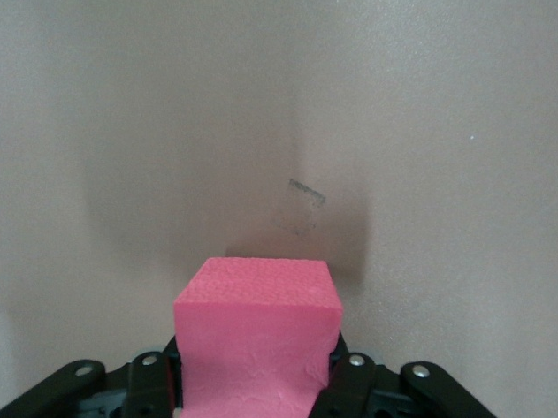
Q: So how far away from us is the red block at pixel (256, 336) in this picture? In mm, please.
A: 120 millimetres
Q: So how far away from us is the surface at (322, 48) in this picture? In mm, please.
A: 161 millimetres
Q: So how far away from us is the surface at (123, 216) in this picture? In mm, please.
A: 183 millimetres
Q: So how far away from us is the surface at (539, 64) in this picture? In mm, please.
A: 151 millimetres
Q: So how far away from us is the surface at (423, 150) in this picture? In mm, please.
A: 161 millimetres
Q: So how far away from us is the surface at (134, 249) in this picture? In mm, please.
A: 184 millimetres
